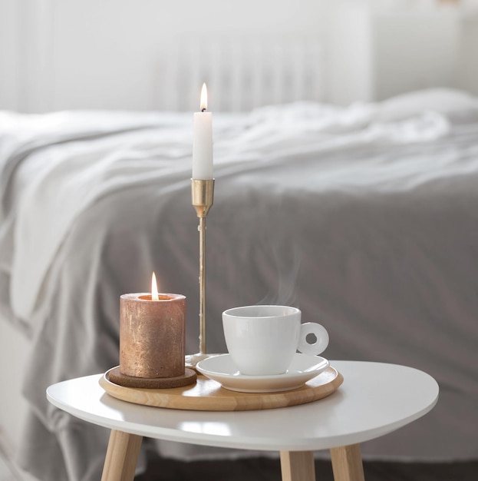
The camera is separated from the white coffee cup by 137cm.
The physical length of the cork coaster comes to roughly 10cm.
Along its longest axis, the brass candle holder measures 23cm.
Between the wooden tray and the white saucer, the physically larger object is the wooden tray.
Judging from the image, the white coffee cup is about 12cm long.
